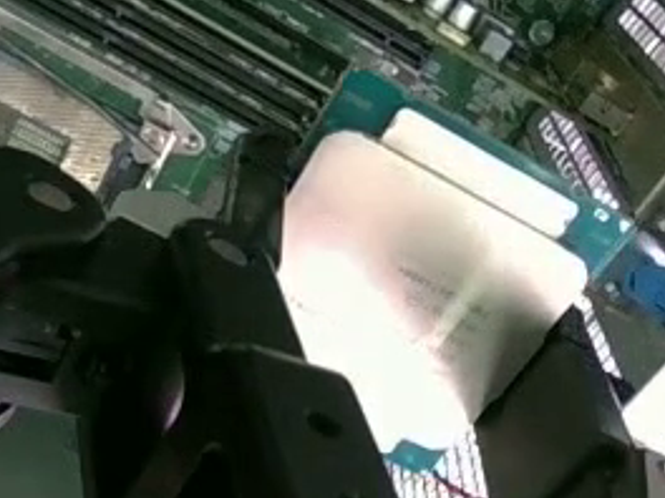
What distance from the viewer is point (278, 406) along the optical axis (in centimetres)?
8.9

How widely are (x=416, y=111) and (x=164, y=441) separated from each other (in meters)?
0.07

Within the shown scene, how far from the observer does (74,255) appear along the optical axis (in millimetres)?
109

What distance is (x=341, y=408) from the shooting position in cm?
9.5

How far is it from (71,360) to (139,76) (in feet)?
0.79

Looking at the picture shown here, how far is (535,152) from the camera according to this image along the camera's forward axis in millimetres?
332

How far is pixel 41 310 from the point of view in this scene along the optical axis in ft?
0.35

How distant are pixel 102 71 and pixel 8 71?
0.03 meters

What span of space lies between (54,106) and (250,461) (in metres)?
0.28

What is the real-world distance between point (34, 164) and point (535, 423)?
7.7 centimetres

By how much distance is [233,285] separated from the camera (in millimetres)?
110

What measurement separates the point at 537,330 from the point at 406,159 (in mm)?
32

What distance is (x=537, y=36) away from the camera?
0.34 meters

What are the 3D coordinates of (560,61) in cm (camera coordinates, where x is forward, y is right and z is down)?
(32.3, 7.1, -5.8)

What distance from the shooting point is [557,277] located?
15.0cm

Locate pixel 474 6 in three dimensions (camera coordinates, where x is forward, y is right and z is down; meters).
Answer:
(0.278, 0.038, -0.065)

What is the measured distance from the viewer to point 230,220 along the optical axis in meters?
0.14

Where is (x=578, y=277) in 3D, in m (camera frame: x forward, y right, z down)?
(0.150, 0.036, 0.005)
